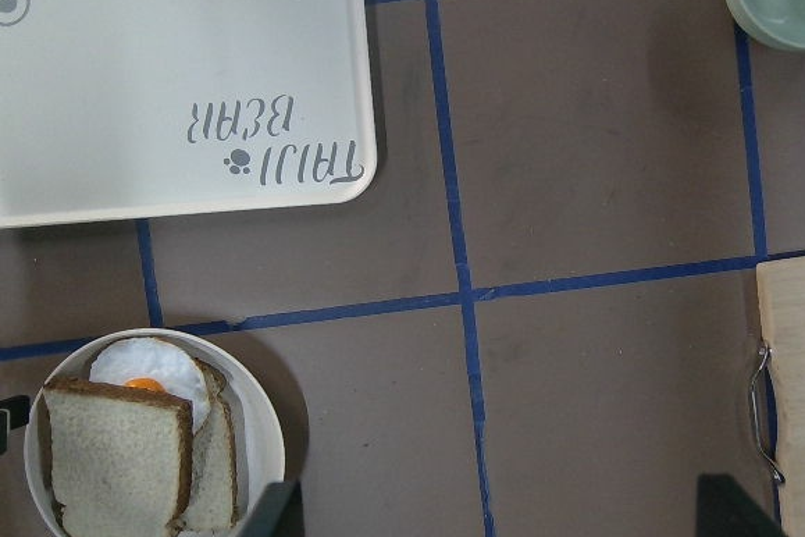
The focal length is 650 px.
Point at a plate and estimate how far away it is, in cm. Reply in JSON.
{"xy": [255, 419], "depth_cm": 51.4}
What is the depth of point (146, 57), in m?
0.497
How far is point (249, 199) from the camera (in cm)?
50.5
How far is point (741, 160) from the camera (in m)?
0.512
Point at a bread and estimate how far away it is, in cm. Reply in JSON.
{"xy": [118, 440], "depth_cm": 47.6}
